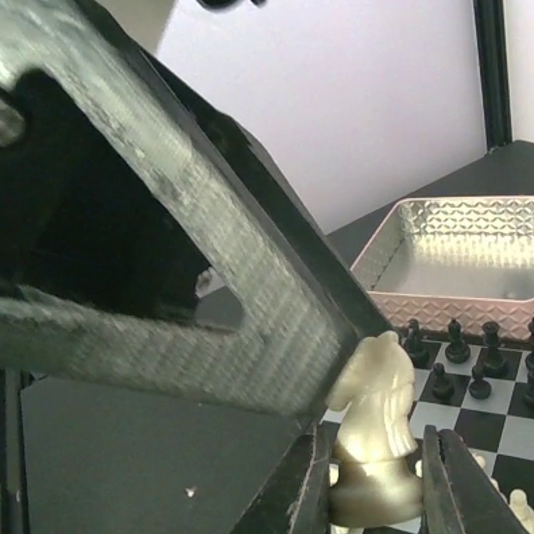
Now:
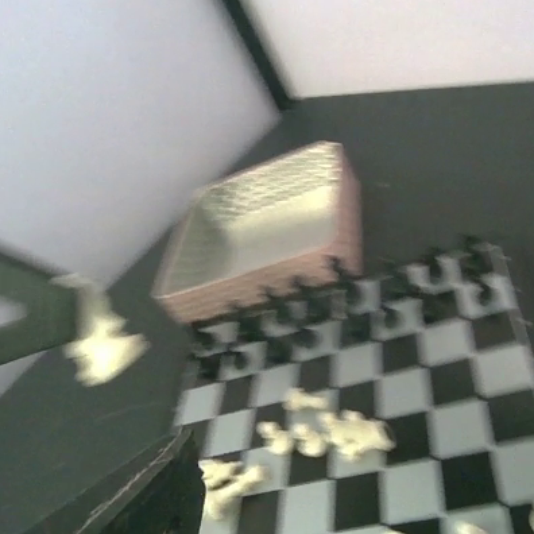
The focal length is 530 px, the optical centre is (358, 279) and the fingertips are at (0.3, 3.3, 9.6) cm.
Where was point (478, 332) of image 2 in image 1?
out of view
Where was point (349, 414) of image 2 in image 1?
[512, 490]
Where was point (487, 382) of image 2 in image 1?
out of view
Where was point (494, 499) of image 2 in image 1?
out of view
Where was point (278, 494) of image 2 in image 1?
out of view
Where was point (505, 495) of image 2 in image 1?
out of view
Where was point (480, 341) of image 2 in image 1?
out of view
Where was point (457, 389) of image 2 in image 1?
out of view
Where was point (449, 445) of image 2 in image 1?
out of view
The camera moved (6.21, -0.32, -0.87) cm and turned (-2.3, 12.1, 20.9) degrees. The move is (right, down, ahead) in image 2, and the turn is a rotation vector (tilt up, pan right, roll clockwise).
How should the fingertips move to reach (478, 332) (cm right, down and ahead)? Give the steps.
Same point in image 1: out of view, so can't triangulate
Depth ≈ 34.5 cm
Right of the camera = (x − centre x) × depth / focal length = (478 − 358) × 34.5 / 530 = 7.8 cm
Down from the camera = (y − centre y) × depth / focal length = (332 − 279) × 34.5 / 530 = 3.5 cm
Offset = (right, down, depth) − fingertips = (7.8, 3.5, 34.5) − (0.3, 3.3, 9.6) = (7.5, 0.2, 24.9) cm
Between the fingers? no
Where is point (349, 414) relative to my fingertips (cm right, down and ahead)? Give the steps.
Same point in image 1: (512, 490)
Lens distortion: small
Without the rotation = (512, 490) rotated by (2.3, -12.1, -20.9) degrees = (454, 412)
Shift in x = 454 − 349 = 105 px
Pixels from centre = 454 − 358 = 96 px
Depth = (focal length × move right − pixels from centre × move ahead) / shift = (530 × 6.21 − 96 × (-0.87)) / 105 = (3291.3 − (-83.52)) / 105 = 3374.82 / 105 = 32.1 cm
Right of the camera = (x − centre x) × depth / focal length = (349 − 358) × 32.1 / 530 = -0.5 cm
Down from the camera = (y − centre y) × depth / focal length = (414 − 279) × 32.1 / 530 = 8.2 cm
Offset = (right, down, depth) − fingertips = (-0.5, 8.2, 32.1) − (0.3, 3.3, 9.6) = (-0.8, 4.9, 22.5) cm
Between the fingers? no
